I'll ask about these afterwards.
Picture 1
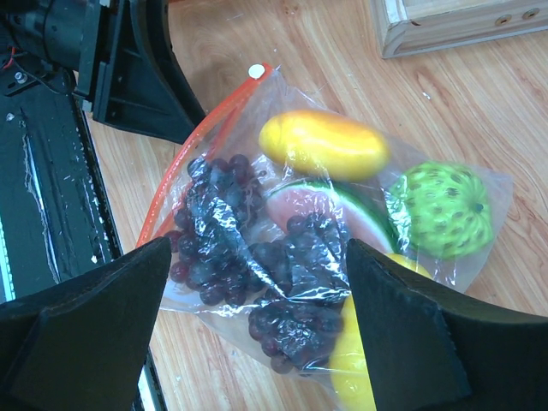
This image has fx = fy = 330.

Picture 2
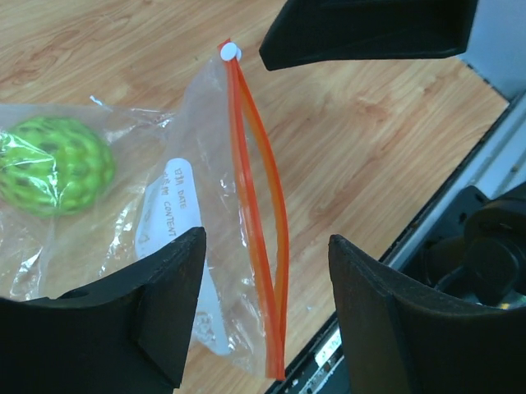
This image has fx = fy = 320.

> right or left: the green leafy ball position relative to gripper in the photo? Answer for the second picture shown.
left
